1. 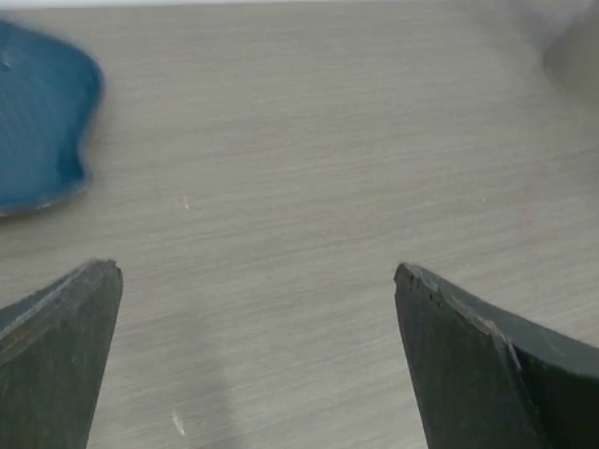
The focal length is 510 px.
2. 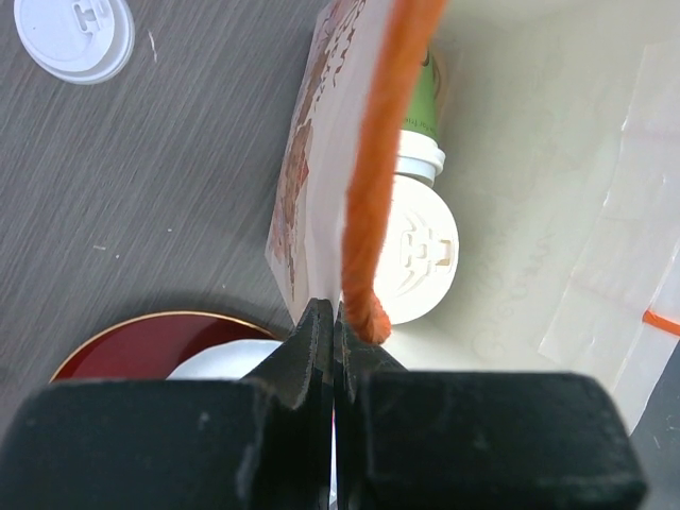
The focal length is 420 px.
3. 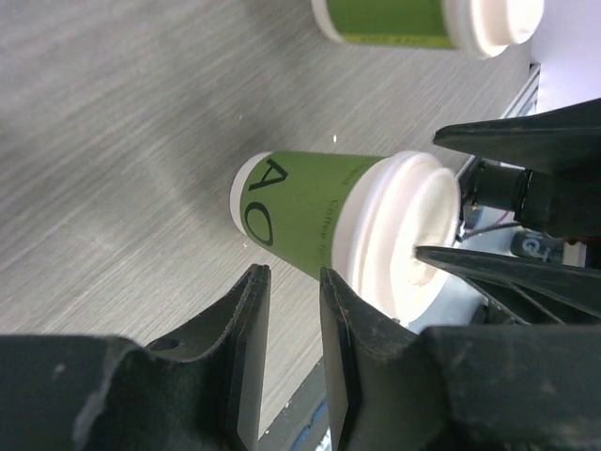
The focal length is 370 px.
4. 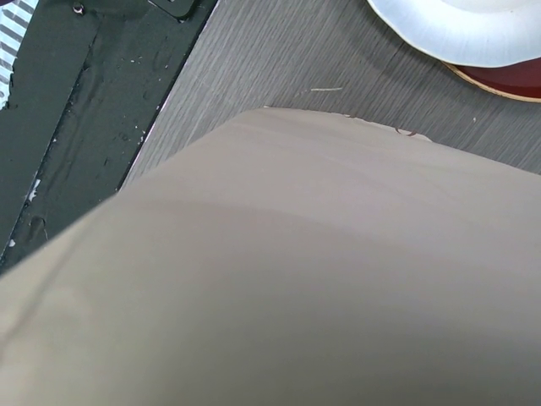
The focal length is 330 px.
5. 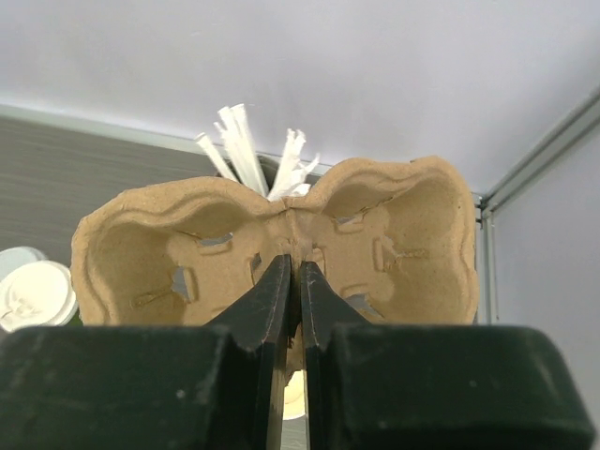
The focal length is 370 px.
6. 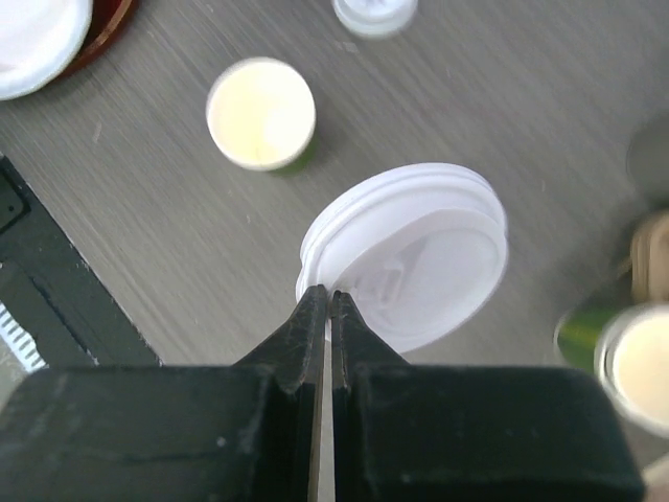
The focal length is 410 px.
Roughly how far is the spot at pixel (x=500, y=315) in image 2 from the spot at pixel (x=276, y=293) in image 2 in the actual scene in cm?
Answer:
22.5
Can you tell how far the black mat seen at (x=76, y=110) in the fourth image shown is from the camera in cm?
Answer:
25.3
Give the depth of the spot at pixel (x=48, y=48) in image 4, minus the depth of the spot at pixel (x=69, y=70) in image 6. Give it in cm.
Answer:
-21.0
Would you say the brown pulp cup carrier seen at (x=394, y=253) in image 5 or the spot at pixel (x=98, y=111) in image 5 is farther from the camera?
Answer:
spot at pixel (x=98, y=111) in image 5
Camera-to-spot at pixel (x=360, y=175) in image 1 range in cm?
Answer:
40.7
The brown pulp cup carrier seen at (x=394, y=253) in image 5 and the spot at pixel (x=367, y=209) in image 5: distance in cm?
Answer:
2.8
